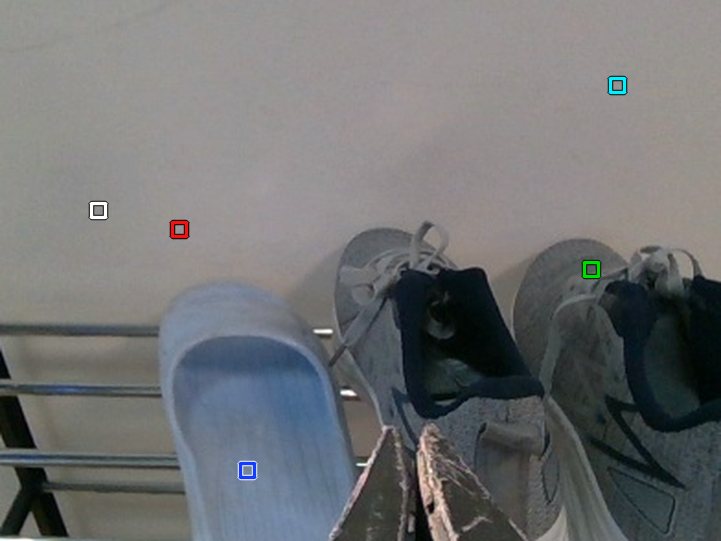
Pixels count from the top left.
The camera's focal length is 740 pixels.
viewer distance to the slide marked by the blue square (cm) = 38
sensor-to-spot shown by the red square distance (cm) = 50
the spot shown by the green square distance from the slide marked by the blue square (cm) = 23
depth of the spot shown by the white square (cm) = 49
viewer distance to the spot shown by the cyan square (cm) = 44
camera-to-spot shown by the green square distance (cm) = 43
